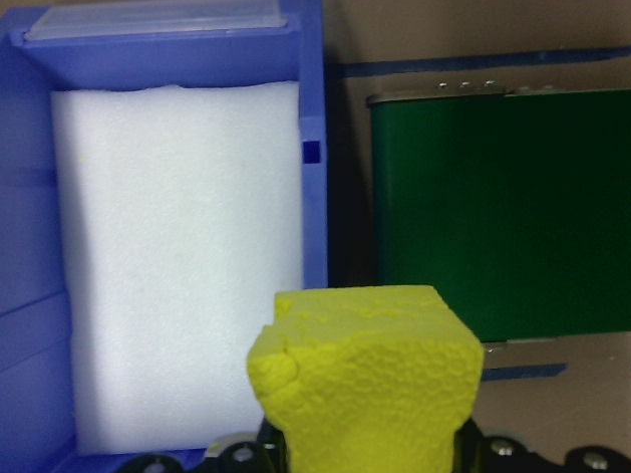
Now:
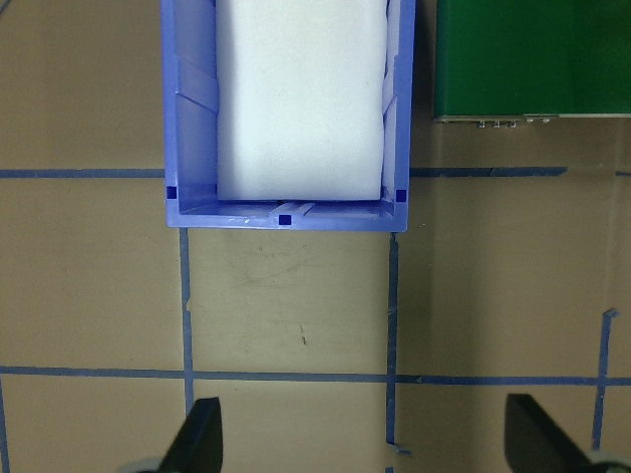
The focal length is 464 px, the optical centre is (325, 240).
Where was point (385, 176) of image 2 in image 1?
hidden
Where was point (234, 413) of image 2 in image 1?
out of view
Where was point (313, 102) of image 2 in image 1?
[208, 313]
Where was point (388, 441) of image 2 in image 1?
out of view
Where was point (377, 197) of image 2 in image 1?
hidden
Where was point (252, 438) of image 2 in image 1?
out of view
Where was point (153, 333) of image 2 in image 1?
out of view
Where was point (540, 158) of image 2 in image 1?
[529, 354]
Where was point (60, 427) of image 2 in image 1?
out of view
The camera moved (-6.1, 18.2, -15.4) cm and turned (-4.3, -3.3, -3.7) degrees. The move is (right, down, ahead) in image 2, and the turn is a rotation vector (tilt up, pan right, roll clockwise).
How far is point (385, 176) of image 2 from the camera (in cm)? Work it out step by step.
Match in image 1: hidden, so can't triangulate
Depth ~ 50.8 cm
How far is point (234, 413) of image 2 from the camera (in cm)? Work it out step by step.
Match in image 1: out of view, so can't triangulate
Depth ~ 64.3 cm
